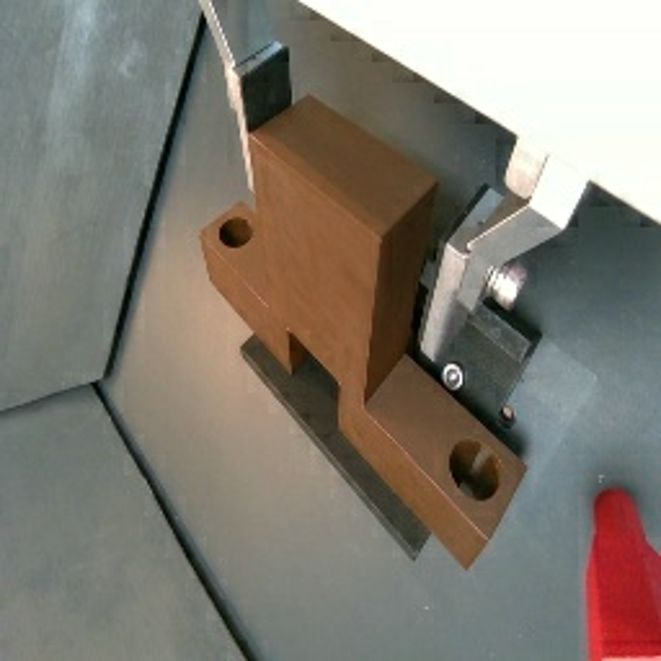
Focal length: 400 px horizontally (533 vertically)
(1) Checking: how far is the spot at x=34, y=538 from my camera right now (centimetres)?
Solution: 30.7
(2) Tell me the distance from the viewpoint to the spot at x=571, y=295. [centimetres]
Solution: 17.0
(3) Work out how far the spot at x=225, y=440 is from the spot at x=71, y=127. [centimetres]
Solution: 20.4
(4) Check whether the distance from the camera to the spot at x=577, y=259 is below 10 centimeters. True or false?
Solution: false
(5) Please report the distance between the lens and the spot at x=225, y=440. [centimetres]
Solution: 28.4
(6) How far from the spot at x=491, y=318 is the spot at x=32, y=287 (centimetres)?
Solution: 34.6
